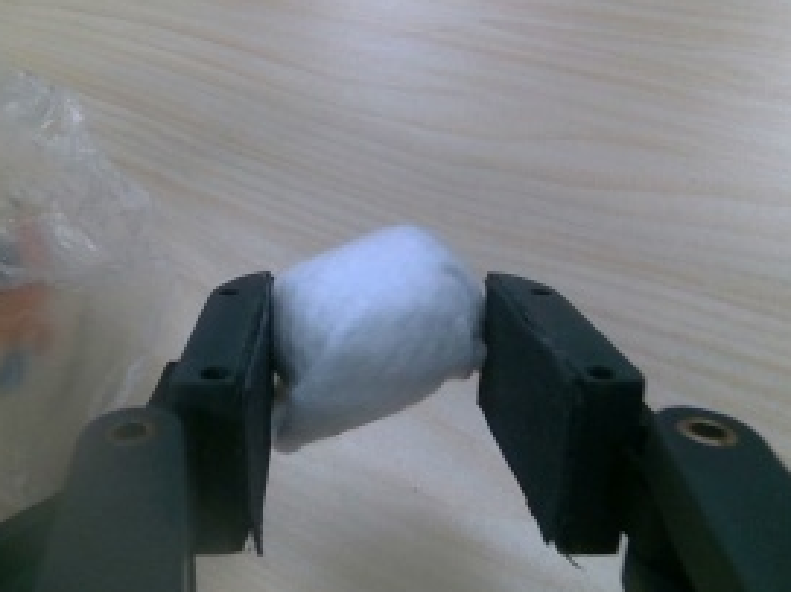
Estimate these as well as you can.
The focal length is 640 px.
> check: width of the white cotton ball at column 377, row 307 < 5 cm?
Yes.
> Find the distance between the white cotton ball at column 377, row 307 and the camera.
9.4 cm from the camera.
